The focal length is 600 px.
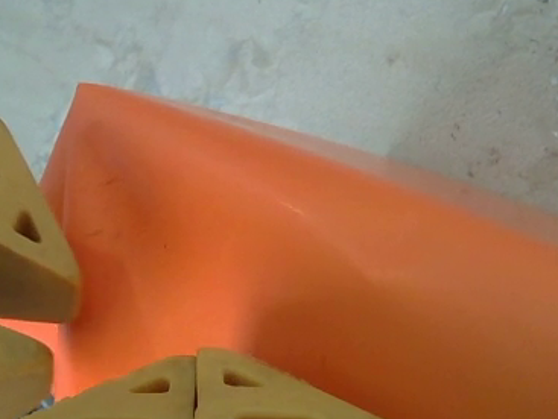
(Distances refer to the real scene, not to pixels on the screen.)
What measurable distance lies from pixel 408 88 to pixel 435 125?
2.0cm

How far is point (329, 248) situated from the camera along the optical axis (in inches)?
3.35

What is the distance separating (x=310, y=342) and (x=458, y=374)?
2.0cm

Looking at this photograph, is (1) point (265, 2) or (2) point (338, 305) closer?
(2) point (338, 305)

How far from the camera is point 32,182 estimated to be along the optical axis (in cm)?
10.7

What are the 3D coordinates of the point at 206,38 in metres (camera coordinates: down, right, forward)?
(-0.096, -0.041, 0.329)

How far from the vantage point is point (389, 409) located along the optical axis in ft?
0.26

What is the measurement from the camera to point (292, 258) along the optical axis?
0.288ft

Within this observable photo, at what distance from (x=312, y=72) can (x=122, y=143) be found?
0.18 m

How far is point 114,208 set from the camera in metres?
0.11

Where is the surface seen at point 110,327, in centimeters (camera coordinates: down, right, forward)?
(2.2, -3.1, 11.0)

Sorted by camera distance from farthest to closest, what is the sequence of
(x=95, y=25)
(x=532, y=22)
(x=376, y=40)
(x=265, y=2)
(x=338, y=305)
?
1. (x=95, y=25)
2. (x=265, y=2)
3. (x=376, y=40)
4. (x=532, y=22)
5. (x=338, y=305)

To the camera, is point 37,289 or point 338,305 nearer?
point 338,305

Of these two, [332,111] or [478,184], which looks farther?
[332,111]

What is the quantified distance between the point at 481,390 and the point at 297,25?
0.24m

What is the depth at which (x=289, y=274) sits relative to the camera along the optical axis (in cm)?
8.8

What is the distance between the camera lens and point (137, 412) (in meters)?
0.07

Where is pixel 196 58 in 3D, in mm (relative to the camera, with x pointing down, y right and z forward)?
(-86, -47, 333)

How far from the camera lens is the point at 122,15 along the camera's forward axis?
38.1cm

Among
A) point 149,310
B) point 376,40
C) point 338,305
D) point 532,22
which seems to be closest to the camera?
point 338,305

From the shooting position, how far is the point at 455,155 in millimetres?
238

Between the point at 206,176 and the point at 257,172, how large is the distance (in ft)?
0.04

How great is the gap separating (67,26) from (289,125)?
9.20 inches
